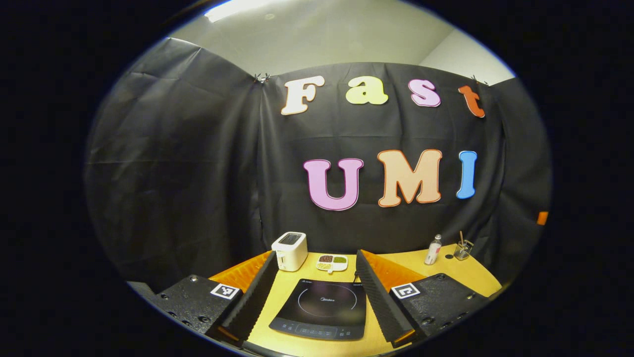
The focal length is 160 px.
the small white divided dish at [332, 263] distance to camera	67.2 cm
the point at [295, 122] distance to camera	87.2 cm
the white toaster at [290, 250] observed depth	60.5 cm
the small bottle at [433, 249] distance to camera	55.0 cm
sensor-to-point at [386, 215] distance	77.1 cm
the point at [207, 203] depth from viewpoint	55.6 cm
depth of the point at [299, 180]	88.5 cm
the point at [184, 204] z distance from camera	43.9 cm
